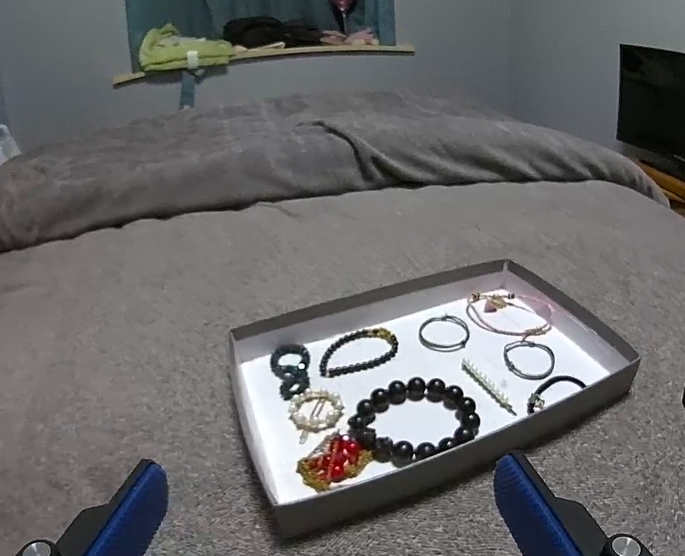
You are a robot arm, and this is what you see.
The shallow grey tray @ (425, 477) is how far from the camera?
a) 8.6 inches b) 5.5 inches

a

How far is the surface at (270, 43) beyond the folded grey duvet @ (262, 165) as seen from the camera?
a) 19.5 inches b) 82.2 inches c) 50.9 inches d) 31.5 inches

c

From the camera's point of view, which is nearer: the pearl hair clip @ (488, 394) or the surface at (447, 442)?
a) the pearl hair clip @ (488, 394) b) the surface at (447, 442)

b

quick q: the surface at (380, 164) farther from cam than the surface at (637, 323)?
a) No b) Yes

b

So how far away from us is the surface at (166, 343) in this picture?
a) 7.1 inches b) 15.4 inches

b

